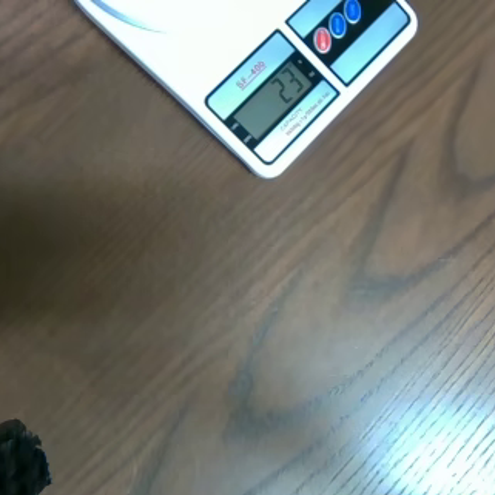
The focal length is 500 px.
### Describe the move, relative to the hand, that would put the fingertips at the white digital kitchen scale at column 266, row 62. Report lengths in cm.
Shift 1.0 cm to the left, 5.6 cm up and 26.1 cm forward.

